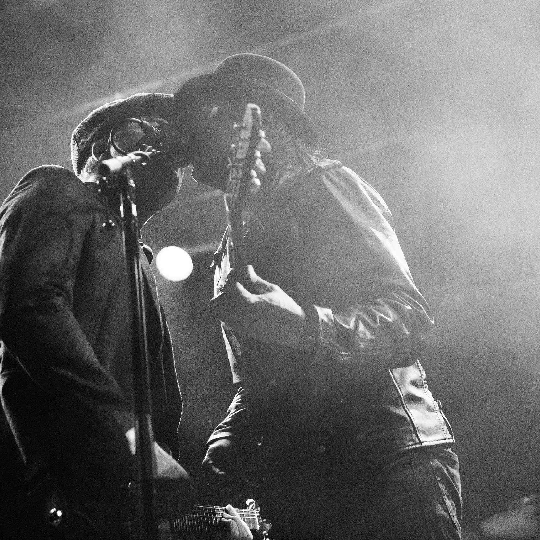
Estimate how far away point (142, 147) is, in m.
2.756
